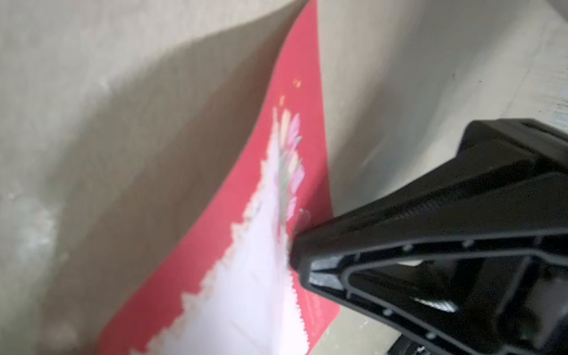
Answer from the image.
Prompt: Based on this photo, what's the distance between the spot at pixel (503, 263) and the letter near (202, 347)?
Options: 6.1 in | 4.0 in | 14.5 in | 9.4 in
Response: 4.0 in

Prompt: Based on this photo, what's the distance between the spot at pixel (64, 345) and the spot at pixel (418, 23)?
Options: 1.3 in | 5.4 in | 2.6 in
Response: 5.4 in

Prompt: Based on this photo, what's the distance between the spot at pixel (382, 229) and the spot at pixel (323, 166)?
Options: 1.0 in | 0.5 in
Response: 1.0 in

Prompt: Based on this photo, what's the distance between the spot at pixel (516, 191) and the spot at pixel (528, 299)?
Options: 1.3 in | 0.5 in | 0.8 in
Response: 1.3 in

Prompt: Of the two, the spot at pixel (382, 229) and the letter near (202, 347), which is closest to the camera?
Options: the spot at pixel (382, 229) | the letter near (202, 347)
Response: the letter near (202, 347)

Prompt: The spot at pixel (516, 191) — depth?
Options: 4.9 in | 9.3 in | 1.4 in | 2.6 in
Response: 4.9 in

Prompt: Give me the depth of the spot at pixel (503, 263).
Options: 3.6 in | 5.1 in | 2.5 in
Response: 5.1 in

